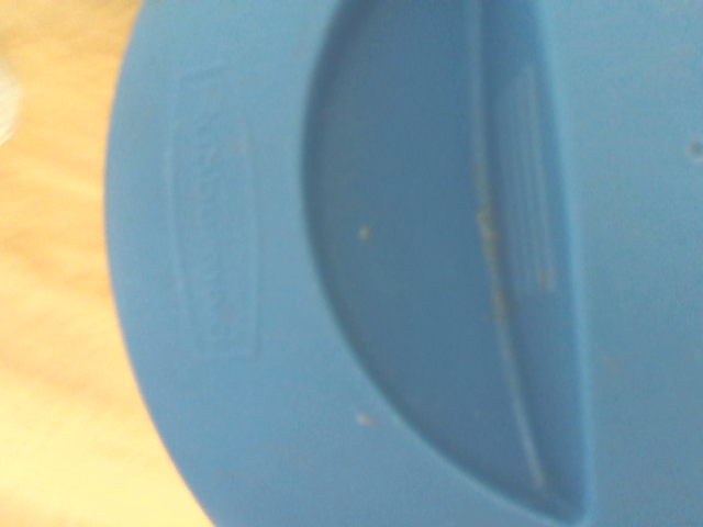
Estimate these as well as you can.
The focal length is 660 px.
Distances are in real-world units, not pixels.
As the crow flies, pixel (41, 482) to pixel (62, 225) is 142 mm.
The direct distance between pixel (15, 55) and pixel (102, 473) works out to 241 mm.
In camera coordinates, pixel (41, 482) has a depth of 369 mm.
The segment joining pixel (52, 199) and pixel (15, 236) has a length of 28 mm.
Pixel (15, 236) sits 376 mm from the camera.
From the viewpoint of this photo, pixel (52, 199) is 380 mm away.
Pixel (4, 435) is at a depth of 369 mm.
